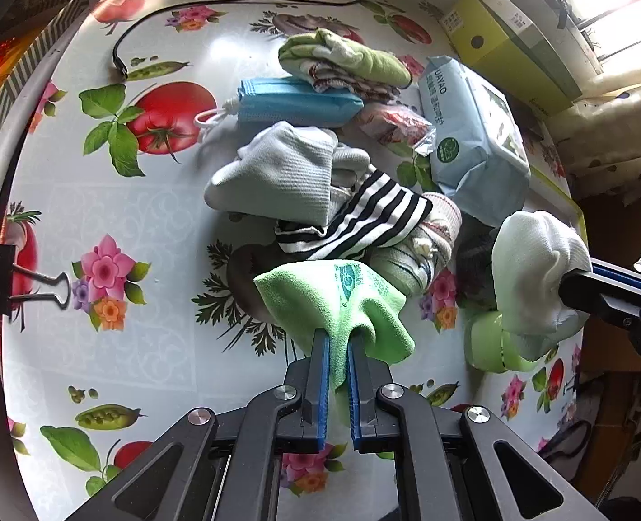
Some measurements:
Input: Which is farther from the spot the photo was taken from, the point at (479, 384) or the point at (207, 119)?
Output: point at (479, 384)
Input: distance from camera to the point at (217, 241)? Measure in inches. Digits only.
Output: 6.4
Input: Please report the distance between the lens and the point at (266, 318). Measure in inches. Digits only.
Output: 6.5
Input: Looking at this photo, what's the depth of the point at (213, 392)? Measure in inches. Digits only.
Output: 5.8
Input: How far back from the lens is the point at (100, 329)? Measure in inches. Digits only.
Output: 5.0
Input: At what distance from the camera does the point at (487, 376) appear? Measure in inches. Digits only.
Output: 8.8
